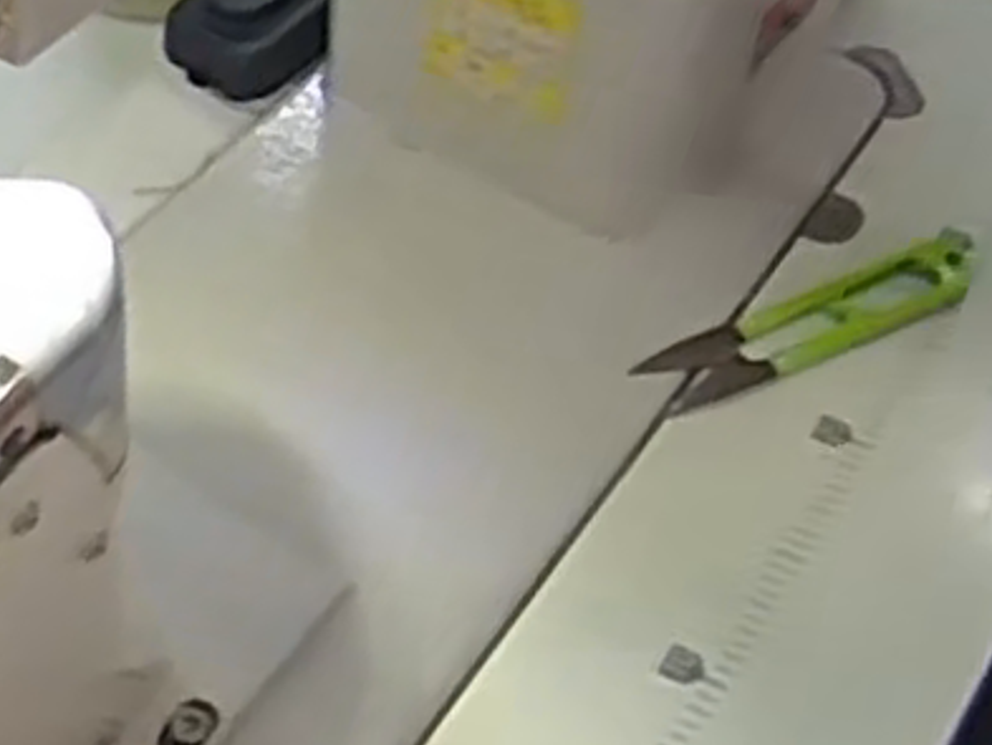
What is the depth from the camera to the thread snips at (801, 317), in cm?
56.2
